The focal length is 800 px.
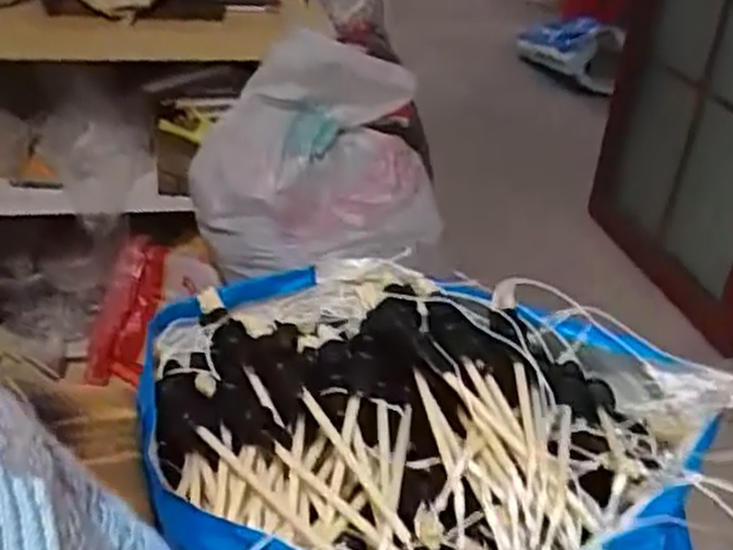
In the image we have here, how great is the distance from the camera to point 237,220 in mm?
1243

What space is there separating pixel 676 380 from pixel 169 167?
3.429 feet

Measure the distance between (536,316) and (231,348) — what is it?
0.22 meters

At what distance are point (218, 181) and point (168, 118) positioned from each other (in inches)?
7.06

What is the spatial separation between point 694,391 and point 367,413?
23.1 centimetres

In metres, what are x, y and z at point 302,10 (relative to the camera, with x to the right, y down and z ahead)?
(-0.107, -0.444, 1.340)

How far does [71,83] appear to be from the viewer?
54.67 inches

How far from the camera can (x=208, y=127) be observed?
1.40 metres

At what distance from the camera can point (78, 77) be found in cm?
138.9

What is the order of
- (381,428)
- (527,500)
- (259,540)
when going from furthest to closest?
(381,428)
(527,500)
(259,540)

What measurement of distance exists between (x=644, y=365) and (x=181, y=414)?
33.2cm

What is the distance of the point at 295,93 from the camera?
1216 mm

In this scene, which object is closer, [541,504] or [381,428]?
[541,504]

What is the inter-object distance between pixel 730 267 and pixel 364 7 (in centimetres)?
108.9

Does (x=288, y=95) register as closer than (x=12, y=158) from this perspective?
Yes

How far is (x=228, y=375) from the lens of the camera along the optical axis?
50.7 centimetres

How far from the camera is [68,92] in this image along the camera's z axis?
4.558 feet

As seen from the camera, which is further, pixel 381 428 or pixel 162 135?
pixel 162 135

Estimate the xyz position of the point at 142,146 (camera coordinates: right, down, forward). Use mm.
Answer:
(-406, -234, 1442)

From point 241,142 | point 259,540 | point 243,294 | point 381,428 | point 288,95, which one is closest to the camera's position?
point 259,540

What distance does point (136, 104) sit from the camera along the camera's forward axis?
140.8cm

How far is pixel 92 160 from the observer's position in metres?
1.42

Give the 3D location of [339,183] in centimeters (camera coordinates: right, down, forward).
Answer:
(-4.7, -15.6, 136.0)
